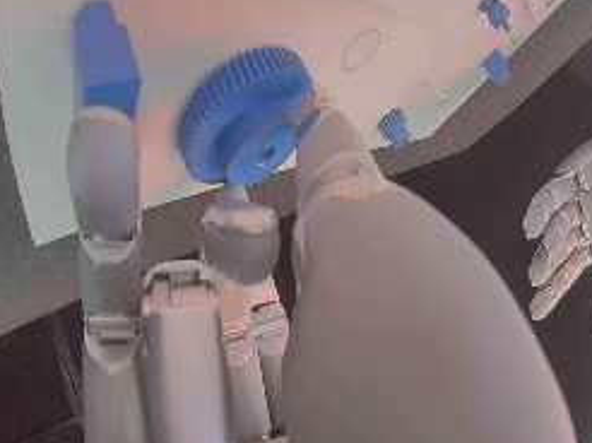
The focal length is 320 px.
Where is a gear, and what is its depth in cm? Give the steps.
Position in the image: (241, 111)
Opposite edges: (190, 173), (302, 60)
Span in the image = sqrt((302 - 190)^2 + (173 - 60)^2) = 159 px
Real span ≈ 5.6 cm
Distance = focal length * real span / span in the image = 320 * 5.6 / 159 = 11.3 cm
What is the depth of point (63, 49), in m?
0.06
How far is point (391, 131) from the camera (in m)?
0.24
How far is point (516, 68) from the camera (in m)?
0.37
